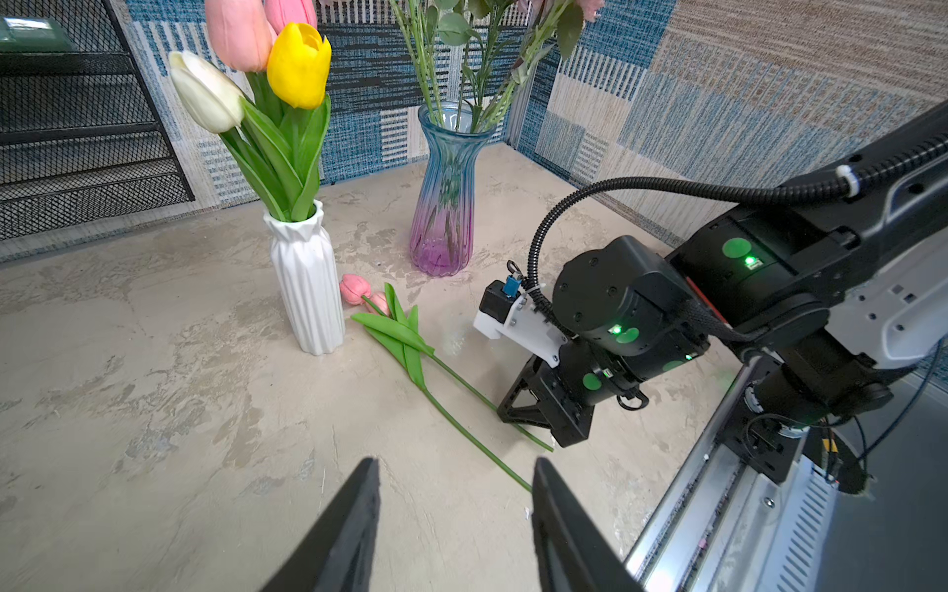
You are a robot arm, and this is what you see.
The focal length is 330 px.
Q: First claim: the white vase is not nearer the camera than the bloom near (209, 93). Second claim: the bloom is not nearer the camera than the white vase. Which is accurate, the second claim or the first claim? Return JSON.
A: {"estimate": "the first claim"}
Q: Is the sign of range_to(the white vase) minus range_to(the pink tulip near (238, 27)) negative or positive? Return JSON.
A: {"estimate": "positive"}
